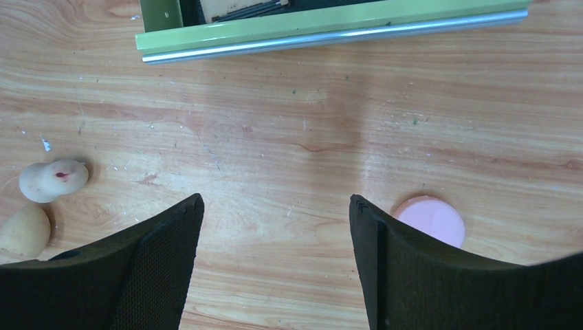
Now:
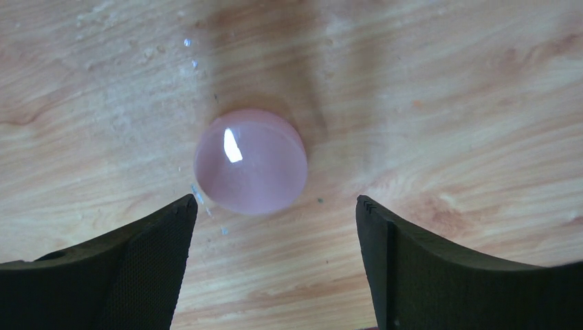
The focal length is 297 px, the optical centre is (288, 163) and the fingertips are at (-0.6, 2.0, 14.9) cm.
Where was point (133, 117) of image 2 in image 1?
[372, 174]
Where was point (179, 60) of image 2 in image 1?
[419, 160]
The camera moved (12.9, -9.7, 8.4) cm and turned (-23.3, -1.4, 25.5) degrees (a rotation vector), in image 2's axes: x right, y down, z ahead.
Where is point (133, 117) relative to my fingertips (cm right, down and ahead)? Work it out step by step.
Same point in image 1: (372, 174)
Lens distortion: small
Corrected for the turn = (372, 174) rotated by (23.3, 1.4, -25.5) degrees = (356, 7)
Parallax in x = 356 - 133 = 223 px
Pixels from centre = 356 - 288 = 68 px
Depth = (focal length × move right - pixels from centre × move ahead) / parallax = (297 × 12.9 - 68 × 8.4) / 223 = (3831.3 - 571.2) / 223 = 3260.1 / 223 = 14.6 cm
Right of the camera = (x - centre x) × depth / focal length = (133 - 288) × 14.6 / 297 = -7.6 cm
Down from the camera = (y - centre y) × depth / focal length = (117 - 163) × 14.6 / 297 = -2.3 cm
Offset = (right, down, depth) - fingertips = (-7.6, -2.3, 14.6) - (-0.6, 2.0, 14.9) = (-7.0, -4.3, -0.3) cm
If I closed now, would that point be between the fingertips? no
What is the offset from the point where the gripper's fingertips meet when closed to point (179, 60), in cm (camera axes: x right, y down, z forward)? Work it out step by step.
Same point in image 1: (419, 160)
Lens distortion: small
Corrected for the turn = (419, 160) rotated by (23.3, 1.4, -25.5) degrees = (401, -35)
Parallax in x = 401 - 179 = 222 px
Pixels from centre = 401 - 288 = 113 px
Depth = (focal length × move right - pixels from centre × move ahead) / parallax = (297 × 12.9 - 113 × 8.4) / 222 = (3831.3 - 949.2) / 222 = 2882.1 / 222 = 13.0 cm
Right of the camera = (x - centre x) × depth / focal length = (179 - 288) × 13.0 / 297 = -4.8 cm
Down from the camera = (y - centre y) × depth / focal length = (60 - 163) × 13.0 / 297 = -4.5 cm
Offset = (right, down, depth) - fingertips = (-4.8, -4.5, 13.0) - (-0.6, 2.0, 14.9) = (-4.2, -6.5, -1.9) cm
If I closed now, would that point be between the fingertips? no
